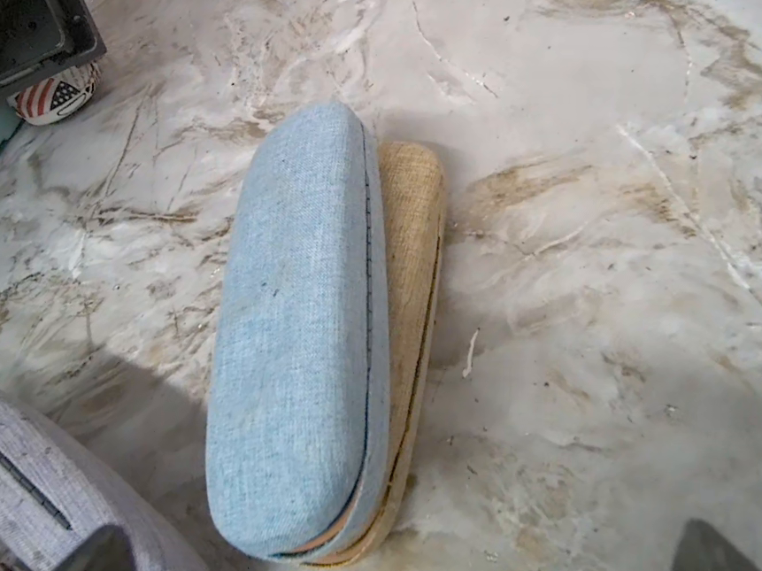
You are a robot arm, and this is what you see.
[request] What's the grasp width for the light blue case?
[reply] 60 millimetres
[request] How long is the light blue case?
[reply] 154 millimetres
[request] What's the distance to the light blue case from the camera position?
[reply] 171 millimetres
